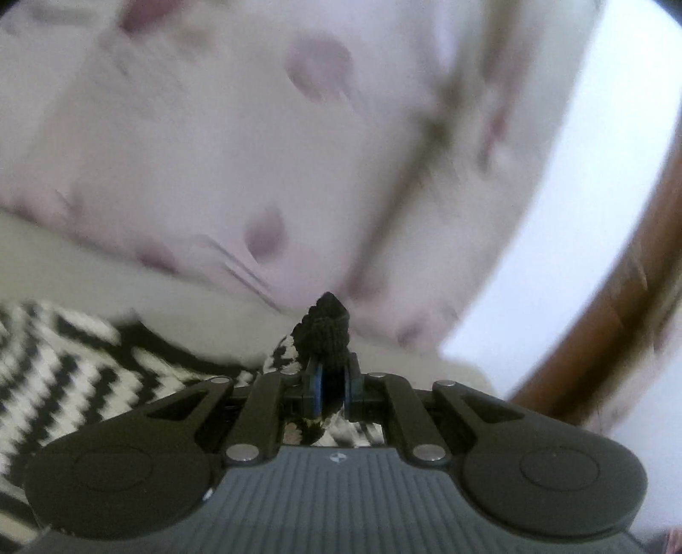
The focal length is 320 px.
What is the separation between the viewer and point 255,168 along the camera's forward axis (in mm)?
361

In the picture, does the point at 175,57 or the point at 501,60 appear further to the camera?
the point at 501,60

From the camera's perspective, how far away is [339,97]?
32.9 cm

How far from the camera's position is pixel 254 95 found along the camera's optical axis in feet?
1.003

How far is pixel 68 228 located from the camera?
32.9 centimetres

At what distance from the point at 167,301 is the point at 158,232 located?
0.309ft

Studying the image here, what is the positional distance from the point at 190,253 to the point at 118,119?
8.26 inches

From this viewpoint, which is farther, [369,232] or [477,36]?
[369,232]

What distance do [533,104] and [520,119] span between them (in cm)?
3.8

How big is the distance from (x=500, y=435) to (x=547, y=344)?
839 mm

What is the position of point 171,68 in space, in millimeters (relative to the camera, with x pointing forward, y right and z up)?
(236, -169, 218)

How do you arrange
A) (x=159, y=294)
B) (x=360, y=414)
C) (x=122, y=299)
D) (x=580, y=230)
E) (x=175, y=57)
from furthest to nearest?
(x=580, y=230) > (x=159, y=294) > (x=122, y=299) > (x=175, y=57) > (x=360, y=414)

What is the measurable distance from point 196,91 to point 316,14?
0.159 meters

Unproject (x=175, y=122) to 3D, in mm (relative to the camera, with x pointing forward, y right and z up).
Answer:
(284, -178, 176)

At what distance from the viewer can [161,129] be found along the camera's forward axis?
0.282m

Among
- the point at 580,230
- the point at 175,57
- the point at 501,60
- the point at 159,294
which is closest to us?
the point at 175,57

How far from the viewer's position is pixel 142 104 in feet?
0.810

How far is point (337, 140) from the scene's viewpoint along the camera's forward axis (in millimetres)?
360

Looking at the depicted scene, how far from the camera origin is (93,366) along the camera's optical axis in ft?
0.817

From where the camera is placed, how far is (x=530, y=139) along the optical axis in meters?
0.373

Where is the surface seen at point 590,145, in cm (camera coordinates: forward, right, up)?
(42.0, 48.3, 26.2)

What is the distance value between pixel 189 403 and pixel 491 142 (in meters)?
0.423

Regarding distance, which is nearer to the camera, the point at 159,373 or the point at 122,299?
the point at 159,373
